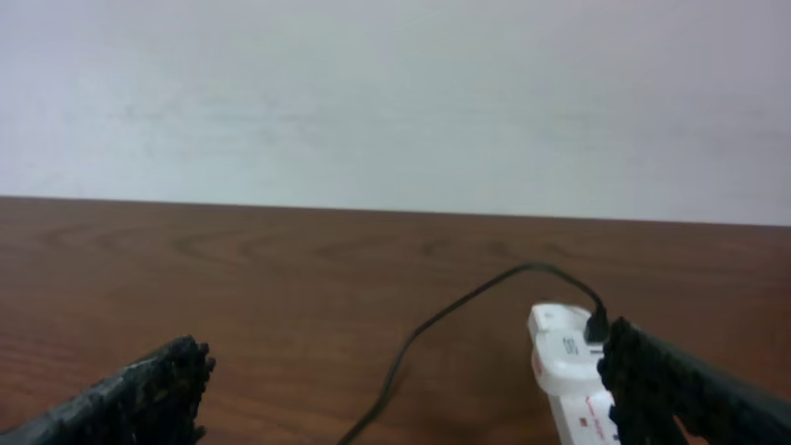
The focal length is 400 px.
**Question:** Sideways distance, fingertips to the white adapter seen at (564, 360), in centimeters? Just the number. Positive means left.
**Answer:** -13.6

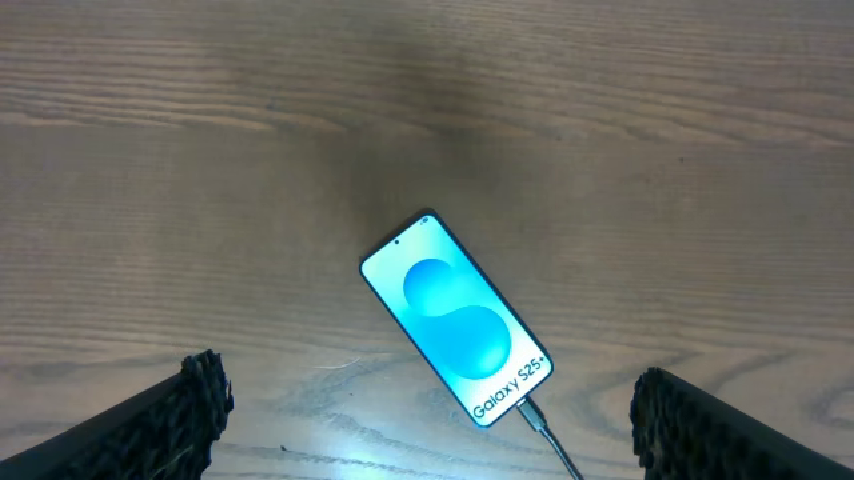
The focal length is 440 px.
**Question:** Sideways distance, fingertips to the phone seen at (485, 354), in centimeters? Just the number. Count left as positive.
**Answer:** -4.2

